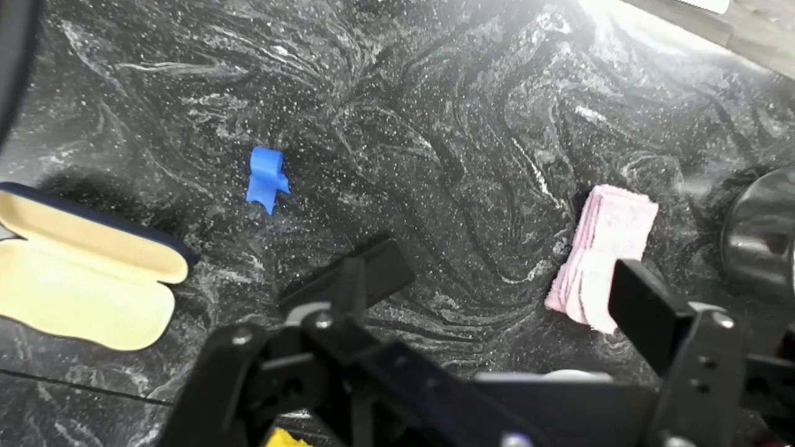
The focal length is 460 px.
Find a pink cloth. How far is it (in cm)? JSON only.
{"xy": [619, 212], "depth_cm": 45.0}
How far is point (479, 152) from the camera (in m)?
0.444
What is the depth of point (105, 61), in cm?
37.5
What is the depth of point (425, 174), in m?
0.438
